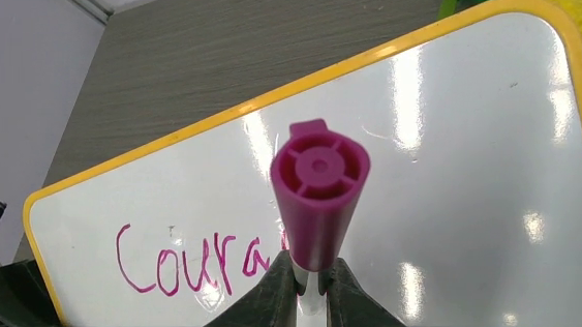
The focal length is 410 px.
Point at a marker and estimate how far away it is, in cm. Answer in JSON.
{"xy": [318, 190], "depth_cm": 6.0}
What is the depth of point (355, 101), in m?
0.17
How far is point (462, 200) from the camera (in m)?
0.16
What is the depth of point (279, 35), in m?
0.46
